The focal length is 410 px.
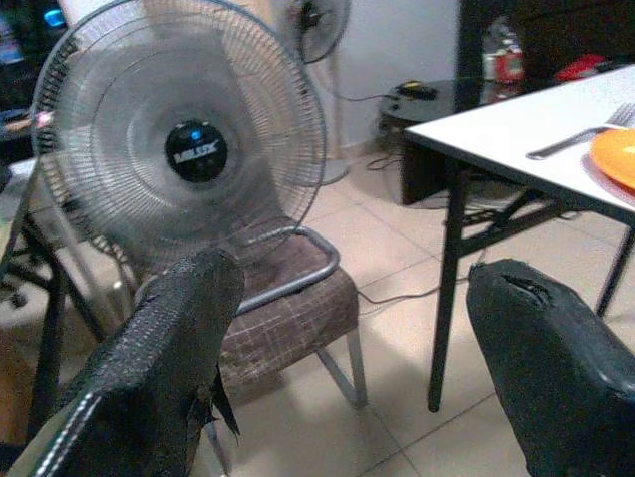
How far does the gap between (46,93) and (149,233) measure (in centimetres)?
23.2

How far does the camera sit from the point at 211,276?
83 mm

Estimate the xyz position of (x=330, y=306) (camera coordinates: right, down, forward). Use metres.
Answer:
(0.022, 0.123, 0.748)

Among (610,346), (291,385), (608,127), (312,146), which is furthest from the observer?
(291,385)

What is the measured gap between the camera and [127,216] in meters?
0.627

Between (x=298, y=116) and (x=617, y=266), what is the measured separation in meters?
0.878

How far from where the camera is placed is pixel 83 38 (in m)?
0.537

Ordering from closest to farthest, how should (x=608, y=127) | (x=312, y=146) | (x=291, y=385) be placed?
(x=608, y=127) → (x=312, y=146) → (x=291, y=385)

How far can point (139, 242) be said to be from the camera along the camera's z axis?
643mm

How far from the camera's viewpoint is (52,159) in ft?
1.913

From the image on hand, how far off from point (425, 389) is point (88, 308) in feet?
2.487

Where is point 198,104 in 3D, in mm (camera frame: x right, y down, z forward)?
(-173, -195, 596)

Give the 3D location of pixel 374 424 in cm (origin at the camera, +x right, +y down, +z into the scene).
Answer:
(12.4, 40.7, 89.5)

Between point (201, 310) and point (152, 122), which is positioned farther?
point (152, 122)

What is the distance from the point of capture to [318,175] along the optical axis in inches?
28.42

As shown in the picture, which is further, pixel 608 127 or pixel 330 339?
pixel 330 339

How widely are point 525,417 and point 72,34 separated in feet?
2.124

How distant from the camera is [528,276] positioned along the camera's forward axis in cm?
8.3

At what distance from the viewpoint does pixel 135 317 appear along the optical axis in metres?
0.068

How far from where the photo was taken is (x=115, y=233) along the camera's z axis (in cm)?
62.8

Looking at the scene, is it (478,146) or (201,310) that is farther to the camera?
(478,146)

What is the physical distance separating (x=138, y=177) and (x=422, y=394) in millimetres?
748

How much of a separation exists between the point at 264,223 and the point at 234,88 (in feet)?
0.784
